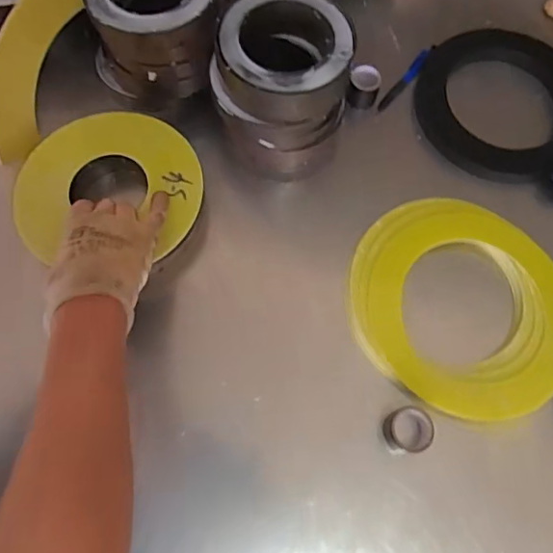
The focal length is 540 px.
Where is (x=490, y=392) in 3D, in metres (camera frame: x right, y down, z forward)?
(0.209, 0.108, 0.541)

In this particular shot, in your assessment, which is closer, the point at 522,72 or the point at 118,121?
the point at 118,121

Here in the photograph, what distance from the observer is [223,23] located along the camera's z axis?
1.703 ft

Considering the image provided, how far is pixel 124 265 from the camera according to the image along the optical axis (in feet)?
1.561

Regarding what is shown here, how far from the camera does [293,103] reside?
510mm

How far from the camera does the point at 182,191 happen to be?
0.568 metres

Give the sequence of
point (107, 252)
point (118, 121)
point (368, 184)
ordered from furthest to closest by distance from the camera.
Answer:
point (368, 184) > point (118, 121) > point (107, 252)

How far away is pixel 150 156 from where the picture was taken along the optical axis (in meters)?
0.570

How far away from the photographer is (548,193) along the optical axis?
629 millimetres

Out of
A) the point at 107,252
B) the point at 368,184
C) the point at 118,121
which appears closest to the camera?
the point at 107,252

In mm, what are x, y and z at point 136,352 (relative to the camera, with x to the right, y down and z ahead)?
(-151, 77, 606)

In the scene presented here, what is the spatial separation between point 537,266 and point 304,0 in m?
0.361

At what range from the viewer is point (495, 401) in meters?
0.539

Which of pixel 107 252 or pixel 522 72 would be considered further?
pixel 522 72

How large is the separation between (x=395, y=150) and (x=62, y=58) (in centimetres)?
41.9

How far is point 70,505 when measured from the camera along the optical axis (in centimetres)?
29.9

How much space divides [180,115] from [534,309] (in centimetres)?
47.0

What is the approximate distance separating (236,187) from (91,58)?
234 mm

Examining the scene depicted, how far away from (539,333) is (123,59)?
1.681 ft

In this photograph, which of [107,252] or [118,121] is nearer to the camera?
[107,252]

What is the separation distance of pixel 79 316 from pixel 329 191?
1.112ft

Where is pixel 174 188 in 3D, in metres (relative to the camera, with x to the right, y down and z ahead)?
(-0.107, -0.096, 0.567)

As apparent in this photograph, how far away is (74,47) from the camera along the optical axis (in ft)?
2.046
